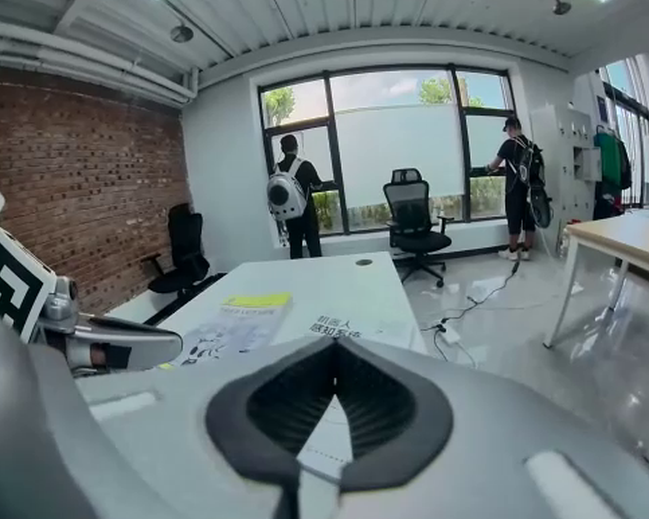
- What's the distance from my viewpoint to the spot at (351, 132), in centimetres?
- Maybe 217.9 centimetres.
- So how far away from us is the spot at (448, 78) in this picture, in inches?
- Around 67.2 inches.
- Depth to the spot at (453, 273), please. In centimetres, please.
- Roughly 188.1 centimetres from the viewpoint.
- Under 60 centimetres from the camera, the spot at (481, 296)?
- No.
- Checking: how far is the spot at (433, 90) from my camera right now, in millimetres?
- That's 1814 millimetres.
